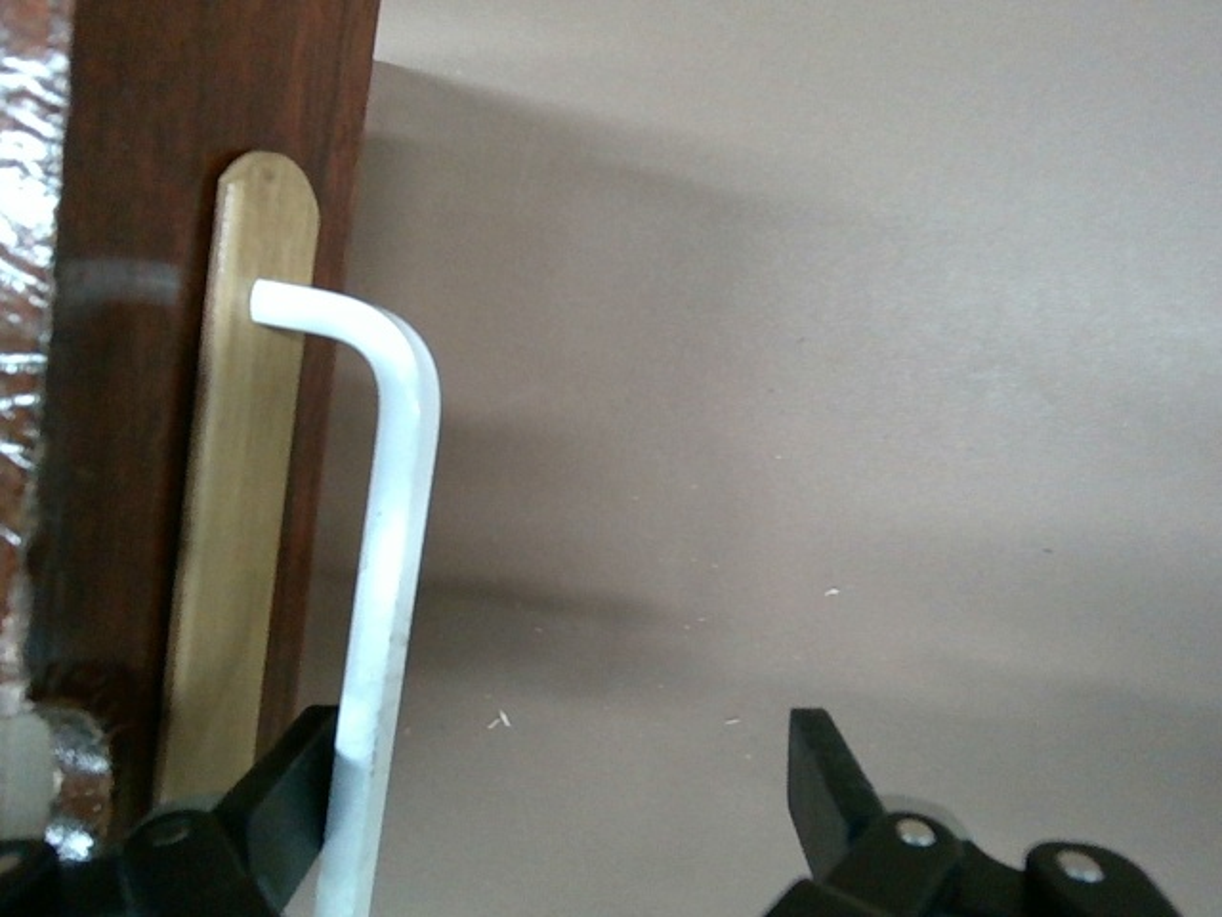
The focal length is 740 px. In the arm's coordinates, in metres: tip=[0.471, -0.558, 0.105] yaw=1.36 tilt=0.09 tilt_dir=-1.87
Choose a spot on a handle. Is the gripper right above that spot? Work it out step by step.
Handle: pixel (394, 537)
Spot straight below the gripper: (617, 606)
Gap right in the picture ≈ -0.026 m
Gap up in the picture ≈ 0.053 m
Picture right, in the arm's axes = (cos(yaw), sin(yaw)) = (cos(1.36), sin(1.36)) = (0.209, 0.978)
Picture up, in the arm's axes = (-sin(yaw), cos(yaw)) = (-0.978, 0.209)
Move = gap right × picture right + gap up × picture up = -0.026 × (0.209, 0.978) + 0.053 × (-0.978, 0.209) = (-0.057, -0.014) m
New position = tip + move = (0.471, -0.558) + (-0.057, -0.014) = (0.414, -0.572) m
Distance to move = √((-0.057)² + (-0.014)²) = 0.059 m
Lined up (within 0.02 m)? 0.059 ≥ 0.02, so no
